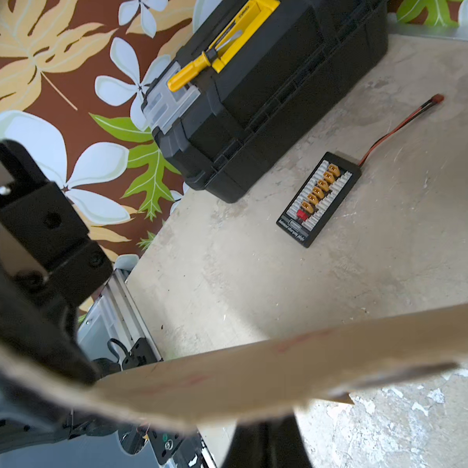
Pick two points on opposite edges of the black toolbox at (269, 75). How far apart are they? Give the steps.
True span: about 17.5 cm
Edge pixels: (242, 47), (316, 122)
Span in the image = sqrt((316 - 242)^2 + (122 - 47)^2) = 105 px
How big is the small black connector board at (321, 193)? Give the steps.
True span: about 14.1 cm
Edge pixels: (291, 235), (346, 160)
Span in the image = sqrt((346 - 291)^2 + (235 - 160)^2) = 93 px
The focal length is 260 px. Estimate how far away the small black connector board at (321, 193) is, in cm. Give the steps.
Distance from the camera = focal length * true span / span in the image = 260 * 14.1 / 93 = 39.4 cm
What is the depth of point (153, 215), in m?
0.657
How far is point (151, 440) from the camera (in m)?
0.435
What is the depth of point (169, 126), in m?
0.397
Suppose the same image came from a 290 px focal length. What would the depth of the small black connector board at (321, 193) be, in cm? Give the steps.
Distance from the camera = focal length * true span / span in the image = 290 * 14.1 / 93 = 44.0 cm
